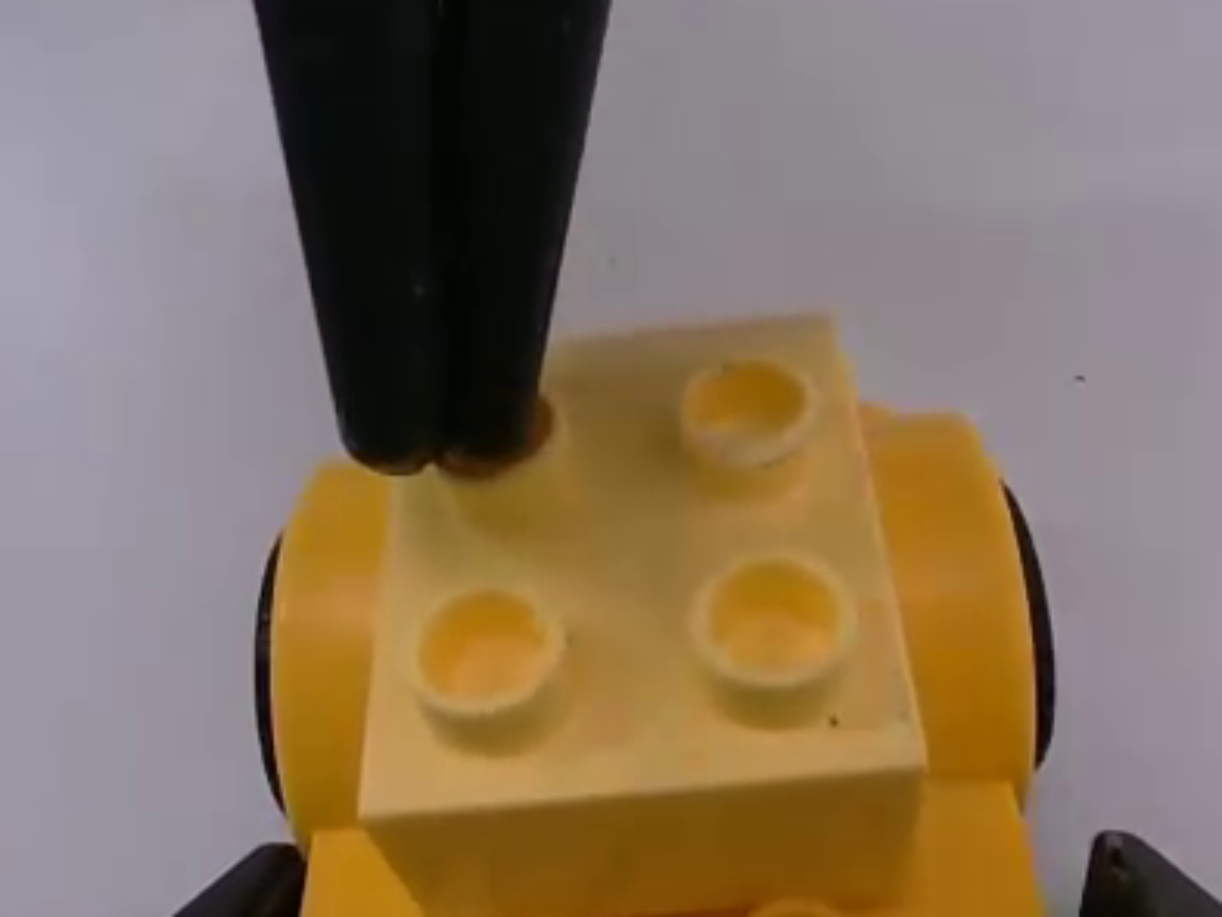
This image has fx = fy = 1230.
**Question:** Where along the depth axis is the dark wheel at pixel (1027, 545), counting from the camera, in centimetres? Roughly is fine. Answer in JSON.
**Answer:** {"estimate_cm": 10}

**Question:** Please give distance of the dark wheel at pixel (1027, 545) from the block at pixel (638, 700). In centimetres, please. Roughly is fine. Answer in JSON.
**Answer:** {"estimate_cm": 4}

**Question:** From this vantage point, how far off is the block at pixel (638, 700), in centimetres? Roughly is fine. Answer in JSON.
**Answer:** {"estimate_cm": 7}

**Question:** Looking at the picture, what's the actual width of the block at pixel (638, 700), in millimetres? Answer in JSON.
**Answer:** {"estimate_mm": 33}

